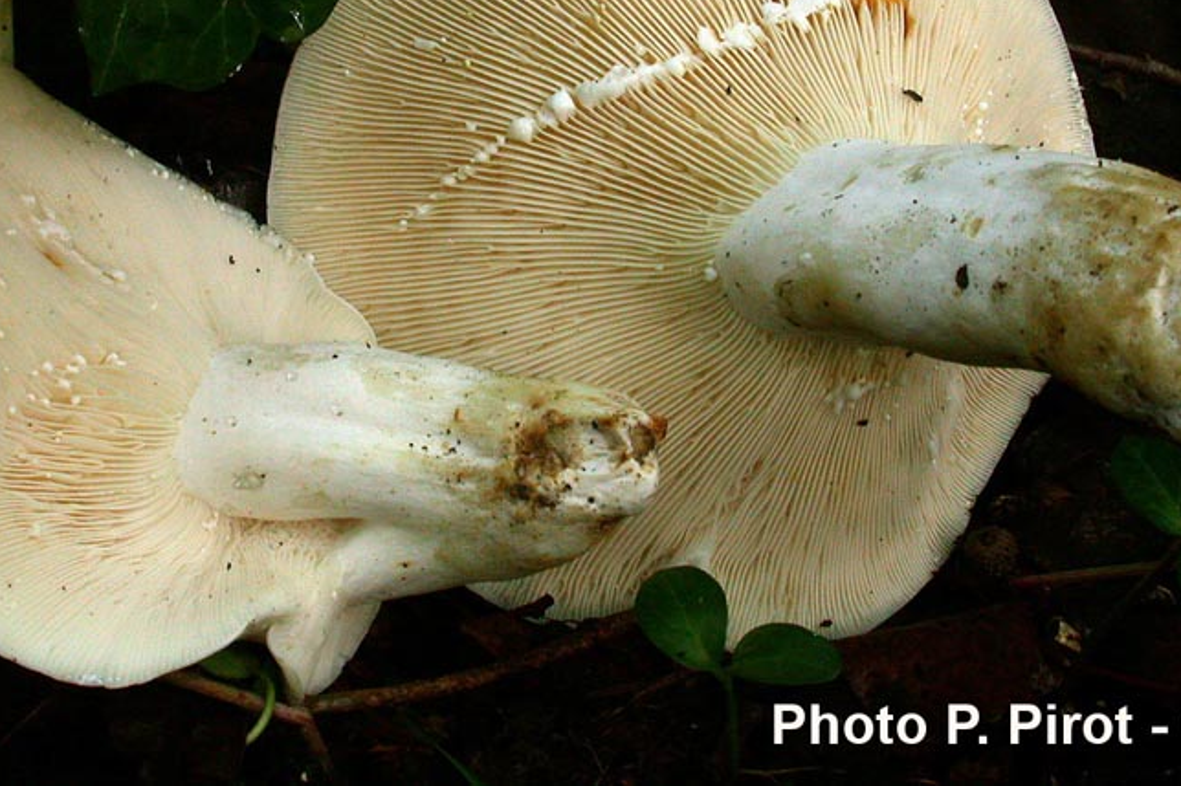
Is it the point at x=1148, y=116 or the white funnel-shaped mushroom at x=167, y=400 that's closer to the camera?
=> Looks like the white funnel-shaped mushroom at x=167, y=400.
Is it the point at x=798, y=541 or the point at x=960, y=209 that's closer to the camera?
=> Looks like the point at x=960, y=209.
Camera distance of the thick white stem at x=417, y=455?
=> Looks like 22.8 centimeters.
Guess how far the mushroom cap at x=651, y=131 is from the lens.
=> Estimated at 23.8 centimeters.
